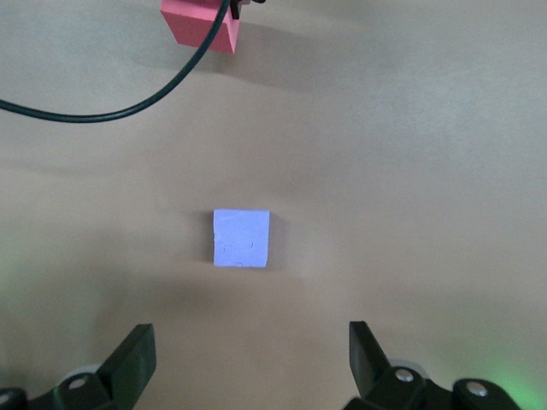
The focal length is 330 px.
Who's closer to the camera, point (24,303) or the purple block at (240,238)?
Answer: The purple block at (240,238).
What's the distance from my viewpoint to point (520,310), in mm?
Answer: 424 mm.
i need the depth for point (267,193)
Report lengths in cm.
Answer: 40.6 cm.
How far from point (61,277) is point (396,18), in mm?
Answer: 517 mm.
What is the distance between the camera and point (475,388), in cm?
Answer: 9.5 cm.
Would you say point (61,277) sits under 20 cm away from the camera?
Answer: No.
